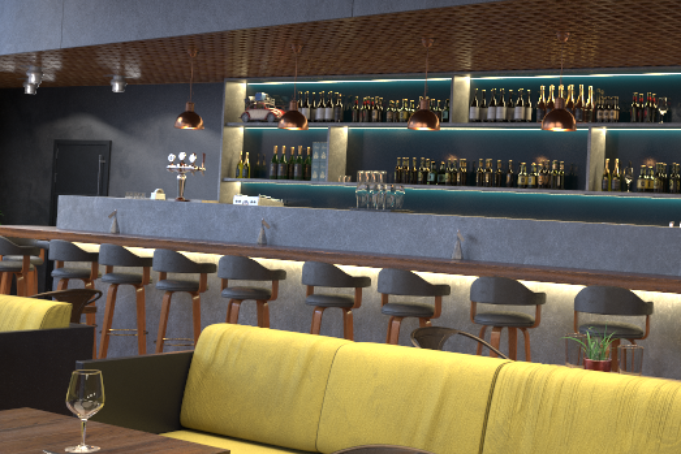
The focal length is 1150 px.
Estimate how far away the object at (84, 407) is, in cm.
308.1
